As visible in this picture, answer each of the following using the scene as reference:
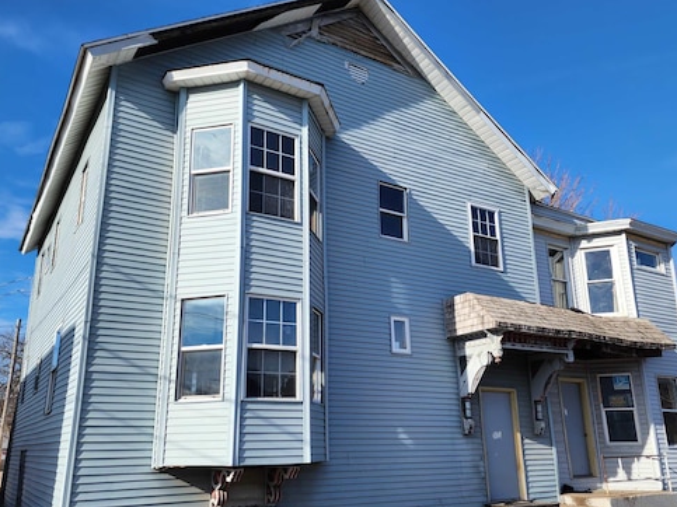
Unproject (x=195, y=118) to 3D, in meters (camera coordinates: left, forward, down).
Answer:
(2.37, 9.78, -2.24)

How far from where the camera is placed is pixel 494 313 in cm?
1108

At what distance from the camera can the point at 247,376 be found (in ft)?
27.8

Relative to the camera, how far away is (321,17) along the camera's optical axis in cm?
1247

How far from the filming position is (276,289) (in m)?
9.08

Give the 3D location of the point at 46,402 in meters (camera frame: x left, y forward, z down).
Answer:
(5.42, 10.75, 2.78)

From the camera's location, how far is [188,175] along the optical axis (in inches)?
376

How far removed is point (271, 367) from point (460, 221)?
621 cm

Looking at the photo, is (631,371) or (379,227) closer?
(379,227)

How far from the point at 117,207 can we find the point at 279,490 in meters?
5.04

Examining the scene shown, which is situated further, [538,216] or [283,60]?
[538,216]

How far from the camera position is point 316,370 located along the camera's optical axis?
371 inches

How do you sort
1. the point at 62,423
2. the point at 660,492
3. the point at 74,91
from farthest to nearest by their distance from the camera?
the point at 660,492, the point at 74,91, the point at 62,423

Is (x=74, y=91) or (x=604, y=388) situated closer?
(x=74, y=91)

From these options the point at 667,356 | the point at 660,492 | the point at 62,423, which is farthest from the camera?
the point at 667,356

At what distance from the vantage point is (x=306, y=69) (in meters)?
11.9

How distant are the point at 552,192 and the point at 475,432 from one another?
6141 millimetres

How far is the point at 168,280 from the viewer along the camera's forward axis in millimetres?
9050

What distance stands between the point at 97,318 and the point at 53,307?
13.5 ft

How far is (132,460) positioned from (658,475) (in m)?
11.5

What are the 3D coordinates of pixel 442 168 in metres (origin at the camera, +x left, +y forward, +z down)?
(-2.36, 13.25, -1.92)

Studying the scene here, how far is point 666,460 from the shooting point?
519 inches

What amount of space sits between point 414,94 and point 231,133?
18.1 feet
